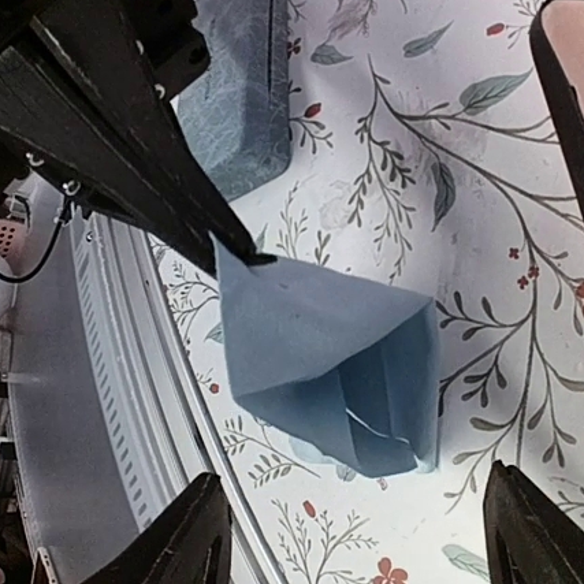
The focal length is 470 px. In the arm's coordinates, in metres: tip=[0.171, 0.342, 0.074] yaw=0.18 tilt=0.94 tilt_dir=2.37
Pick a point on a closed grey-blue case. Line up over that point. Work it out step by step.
Closed grey-blue case: at (240, 74)
Spot straight below the gripper: (481, 450)
Error right in the image ≈ -0.092 m
Error up in the image ≈ 0.173 m
Image right, in the arm's axes = (cos(yaw), sin(yaw)) = (cos(0.18), sin(0.18)) = (0.984, 0.179)
Image up, in the arm's axes = (-sin(yaw), cos(yaw)) = (-0.179, 0.984)
Move = error right × image right + error up × image up = -0.092 × (0.984, 0.179) + 0.173 × (-0.179, 0.984) = (-0.121, 0.154) m
Target = tip + move = (0.171, 0.342) + (-0.121, 0.154) = (0.050, 0.496) m
Length of the move = √((-0.121)² + 0.154²) = 0.196 m
Already lined up (within 0.02 m)? 0.196 ≥ 0.02, so no
